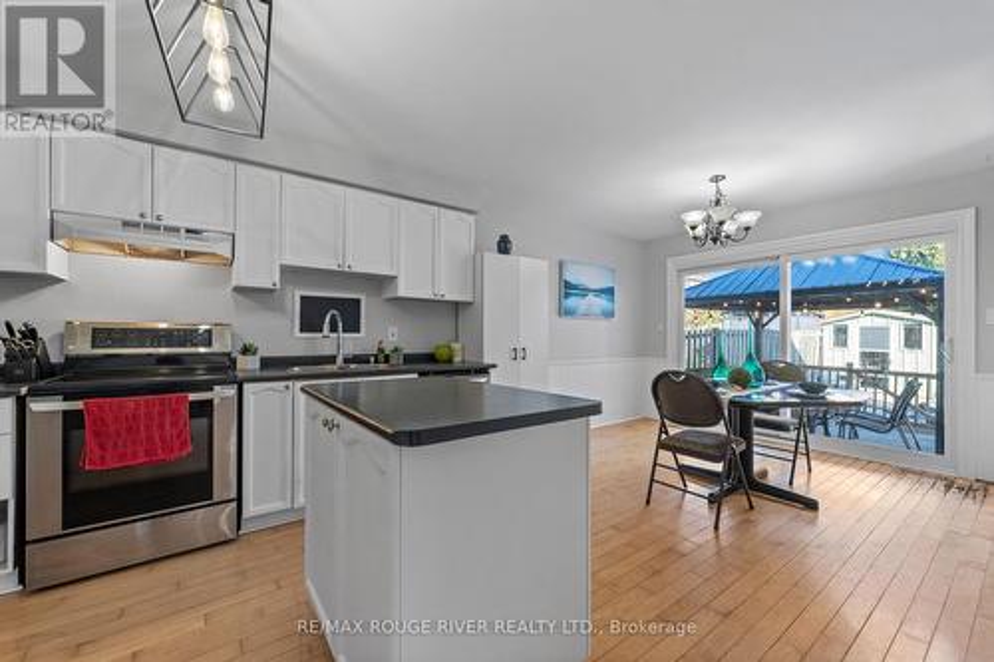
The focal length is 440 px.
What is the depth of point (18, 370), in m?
2.12
